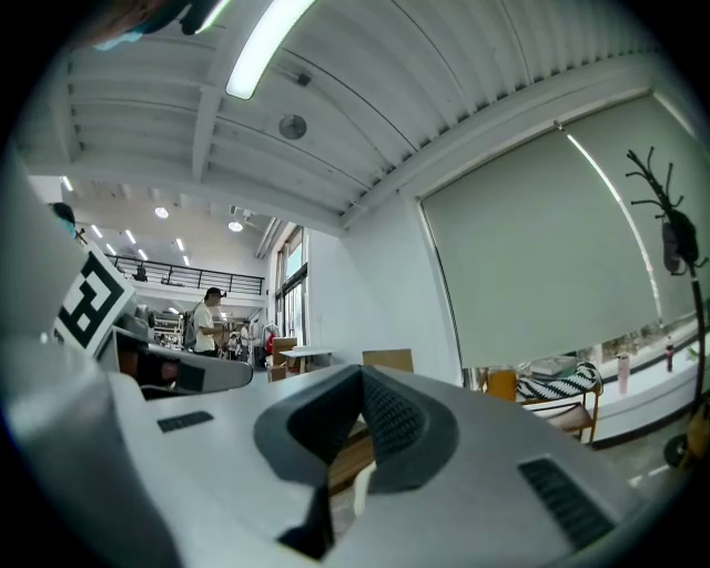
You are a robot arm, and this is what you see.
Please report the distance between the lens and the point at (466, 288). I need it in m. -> approximately 1.323 metres
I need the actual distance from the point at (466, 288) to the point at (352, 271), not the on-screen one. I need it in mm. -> approximately 1360 millimetres
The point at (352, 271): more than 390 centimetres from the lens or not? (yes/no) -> no
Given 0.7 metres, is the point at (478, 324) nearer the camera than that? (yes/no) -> no
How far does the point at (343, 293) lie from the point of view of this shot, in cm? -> approximately 226.8 centimetres
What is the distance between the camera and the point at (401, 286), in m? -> approximately 1.610 metres
